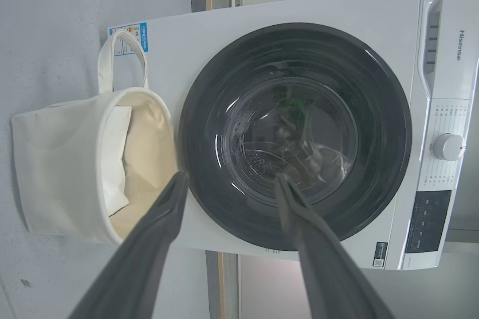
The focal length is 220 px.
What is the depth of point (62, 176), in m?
0.307
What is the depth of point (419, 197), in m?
0.449
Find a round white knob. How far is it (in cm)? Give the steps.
Pixel: (447, 145)
Endpoints: (433, 144), (461, 149)
Size in the image = √((461 - 433)² + (149 - 144)²) = 28 px
Actual size ≈ 5.5 cm
Depth = focal length × actual size / size in the image = 220 × 5.5 / 28 = 43.2 cm
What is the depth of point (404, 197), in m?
0.451
